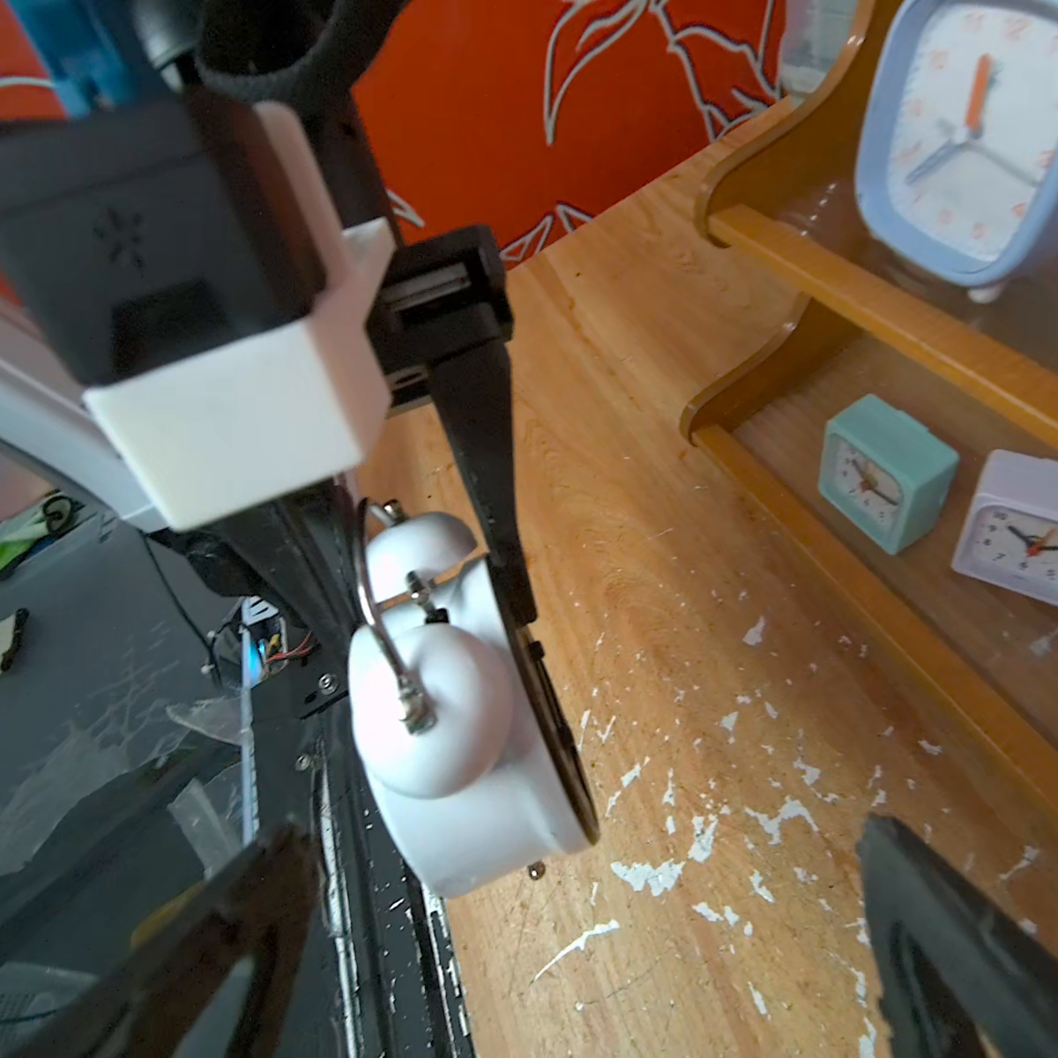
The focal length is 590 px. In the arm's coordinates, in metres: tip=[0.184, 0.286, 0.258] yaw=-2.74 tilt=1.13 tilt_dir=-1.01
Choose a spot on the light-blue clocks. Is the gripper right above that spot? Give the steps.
Light-blue clocks: pixel (972, 137)
Going straight down, the gripper lands at: (740, 948)
Error right in the image ≈ 0.138 m
Error up in the image ≈ 0.222 m
Image right, in the arm's axes = (cos(yaw), sin(yaw)) = (cos(-2.74), sin(-2.74)) = (-0.920, -0.391)
Image up, in the arm's axes = (-sin(yaw), cos(yaw)) = (0.391, -0.920)
Move = error right · image right + error up · image up = 0.138 · (-0.920, -0.391) + 0.222 · (0.391, -0.920) = (-0.040, -0.258) m
Target = tip + move = (0.184, 0.286) + (-0.040, -0.258) = (0.144, 0.028) m
Distance to move = √((-0.040)² + (-0.258)²) = 0.261 m
Lined up (within 0.02 m)? 0.261 ≥ 0.02, so no
